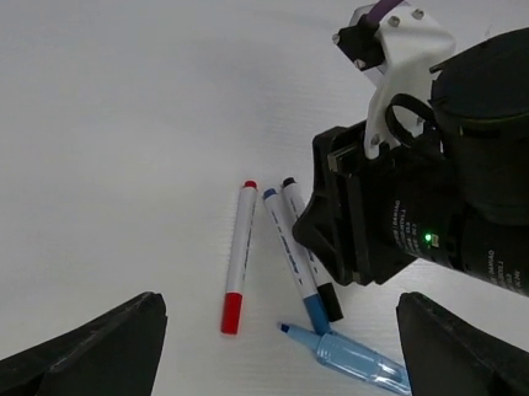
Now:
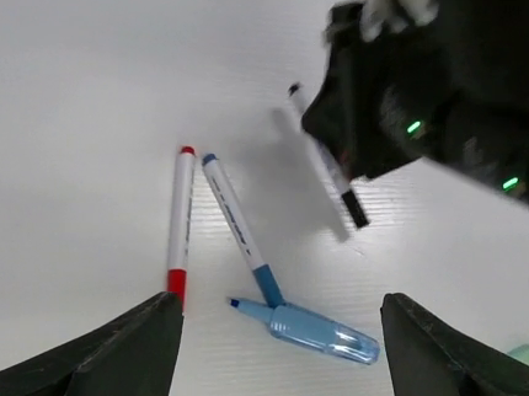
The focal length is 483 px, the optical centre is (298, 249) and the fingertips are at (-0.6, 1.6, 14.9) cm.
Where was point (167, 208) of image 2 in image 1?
[228, 236]
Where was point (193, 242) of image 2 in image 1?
[251, 269]
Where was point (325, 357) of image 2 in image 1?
[367, 387]
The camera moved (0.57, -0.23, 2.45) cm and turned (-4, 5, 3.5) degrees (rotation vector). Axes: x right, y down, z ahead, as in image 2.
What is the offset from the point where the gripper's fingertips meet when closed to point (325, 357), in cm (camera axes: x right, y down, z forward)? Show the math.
Match in image 1: (367, 387)
Lens distortion: small
With the camera's turn undone = (367, 387) rotated by (4, -5, -3.5) degrees = (331, 347)
Disparity in y = 347 - 357 = -10 px
Pixels from centre = 347 - 249 = 98 px
Depth = (focal length · move down - pixels from centre · move ahead) / disparity = (483 · (-0.23) - 98 · 2.45) / (-10) = (-111.09 - 240.1) / (-10) = -351.19 / (-10) = 35.1 cm
Right of the camera = (x - centre x) · depth / focal length = (325 - 298) · 35.1 / 483 = 2.0 cm
Down from the camera = (y - centre y) · depth / focal length = (357 - 249) · 35.1 / 483 = 7.8 cm
Offset = (right, down, depth) - fingertips = (2.0, 7.8, 35.1) - (-0.6, 1.6, 14.9) = (2.6, 6.2, 20.2) cm
Between the fingers? no
